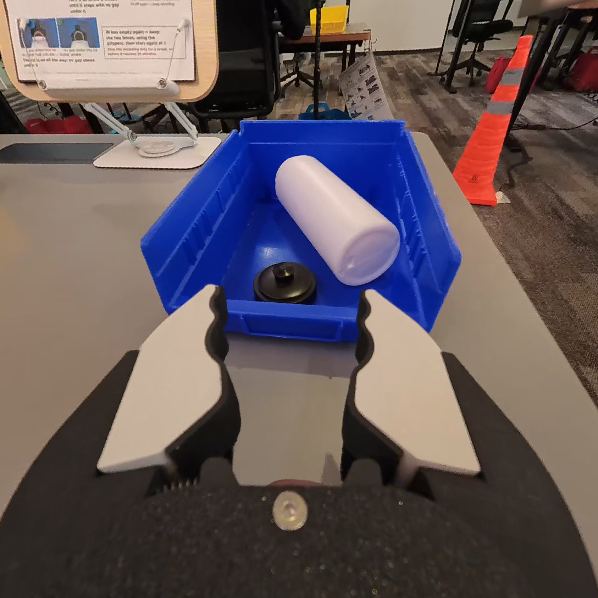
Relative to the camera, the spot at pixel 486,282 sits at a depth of 309 millimeters.
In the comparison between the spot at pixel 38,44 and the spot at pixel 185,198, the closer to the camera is the spot at pixel 185,198.
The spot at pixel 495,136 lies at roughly 1547 millimeters from the camera.
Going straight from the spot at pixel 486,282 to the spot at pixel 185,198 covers 312 millimeters.
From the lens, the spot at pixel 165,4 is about 424 millimeters away.
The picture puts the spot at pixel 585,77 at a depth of 3243 millimeters.
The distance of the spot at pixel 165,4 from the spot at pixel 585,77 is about 4716 millimeters.
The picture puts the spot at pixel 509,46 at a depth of 4442 millimeters.
